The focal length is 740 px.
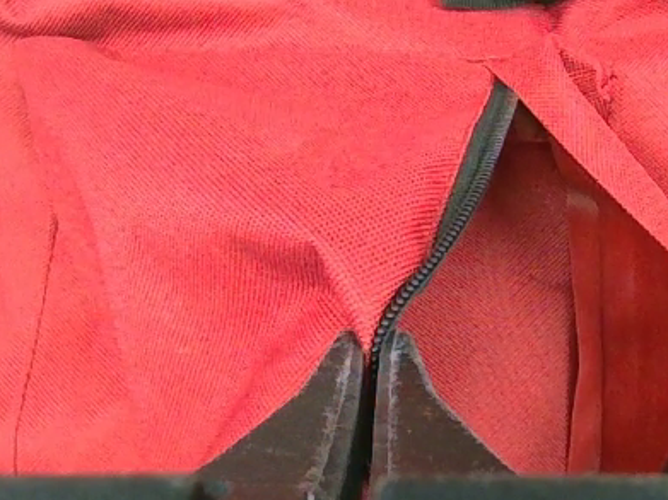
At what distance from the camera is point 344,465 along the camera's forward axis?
82mm

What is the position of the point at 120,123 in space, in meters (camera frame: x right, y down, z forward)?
(-0.069, -0.042, 0.251)

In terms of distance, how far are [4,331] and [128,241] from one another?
0.06 metres

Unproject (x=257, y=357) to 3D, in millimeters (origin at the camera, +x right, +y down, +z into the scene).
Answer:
(-23, 33, 230)

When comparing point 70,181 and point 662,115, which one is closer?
point 662,115

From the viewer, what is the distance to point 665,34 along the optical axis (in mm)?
222

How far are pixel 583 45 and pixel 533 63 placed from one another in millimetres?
18

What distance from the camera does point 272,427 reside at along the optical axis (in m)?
0.10

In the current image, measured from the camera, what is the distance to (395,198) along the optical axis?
20.0cm

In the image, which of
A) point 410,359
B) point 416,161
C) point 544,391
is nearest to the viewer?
point 410,359

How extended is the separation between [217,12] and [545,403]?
0.562 ft

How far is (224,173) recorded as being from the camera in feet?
0.77

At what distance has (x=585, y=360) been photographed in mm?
237

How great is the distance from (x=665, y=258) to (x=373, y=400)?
15.4 centimetres

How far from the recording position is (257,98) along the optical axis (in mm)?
249

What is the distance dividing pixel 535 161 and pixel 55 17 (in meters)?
0.17

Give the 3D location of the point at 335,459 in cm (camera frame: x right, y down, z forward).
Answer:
(0.0, 2.4, 8.5)

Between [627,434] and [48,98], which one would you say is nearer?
[627,434]

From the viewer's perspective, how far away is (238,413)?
0.759 ft

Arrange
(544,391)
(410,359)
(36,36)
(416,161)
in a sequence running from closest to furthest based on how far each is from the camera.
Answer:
(410,359)
(416,161)
(544,391)
(36,36)

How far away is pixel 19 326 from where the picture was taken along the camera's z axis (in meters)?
0.26

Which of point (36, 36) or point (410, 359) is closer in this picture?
point (410, 359)

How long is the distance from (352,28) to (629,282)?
124 millimetres
